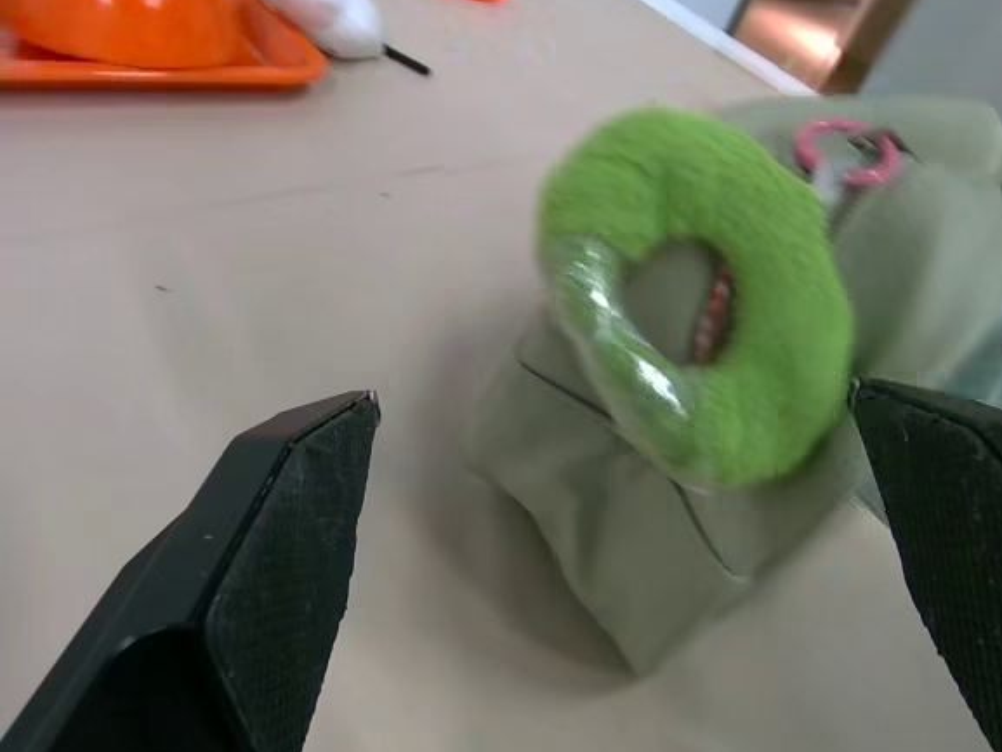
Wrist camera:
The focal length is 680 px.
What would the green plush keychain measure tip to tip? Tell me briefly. Around 8.4cm long.
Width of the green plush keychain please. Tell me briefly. Around 5.7cm, I'd say.
